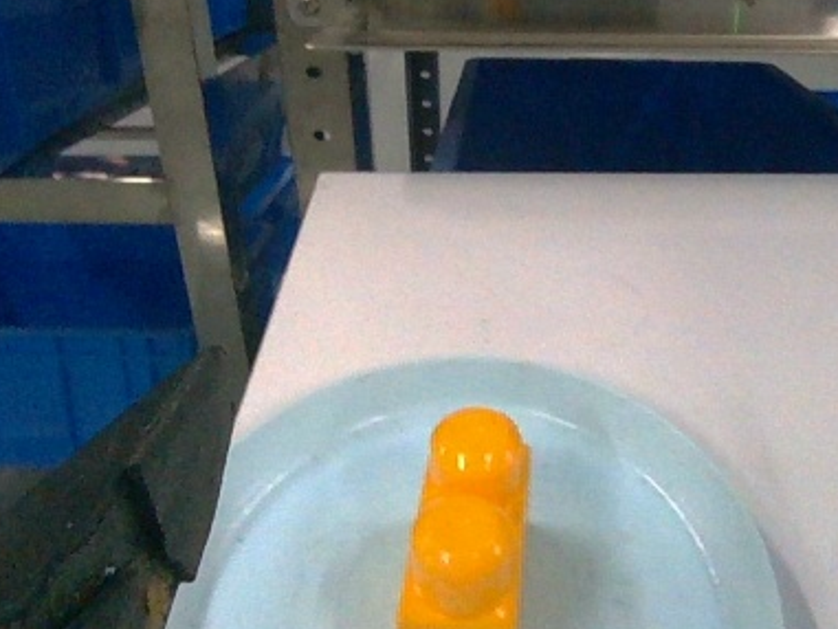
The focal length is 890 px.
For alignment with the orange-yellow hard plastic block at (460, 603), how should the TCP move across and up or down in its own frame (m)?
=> Left: 0.021 m; down: 0.129 m
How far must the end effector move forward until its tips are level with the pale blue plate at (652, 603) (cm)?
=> About 8.9 cm
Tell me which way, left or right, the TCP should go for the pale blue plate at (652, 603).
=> Right
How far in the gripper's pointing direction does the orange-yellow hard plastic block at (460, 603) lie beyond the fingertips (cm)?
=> About 6.3 cm
